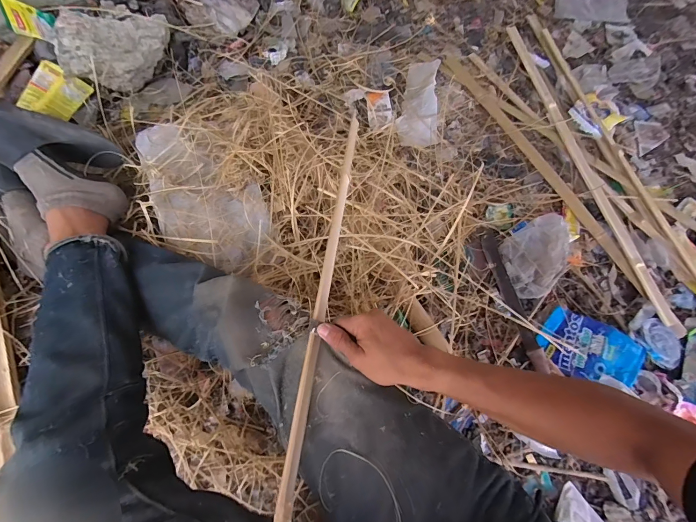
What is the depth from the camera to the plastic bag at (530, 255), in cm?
79.3
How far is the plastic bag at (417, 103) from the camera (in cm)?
91.9
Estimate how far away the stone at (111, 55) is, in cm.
79.2
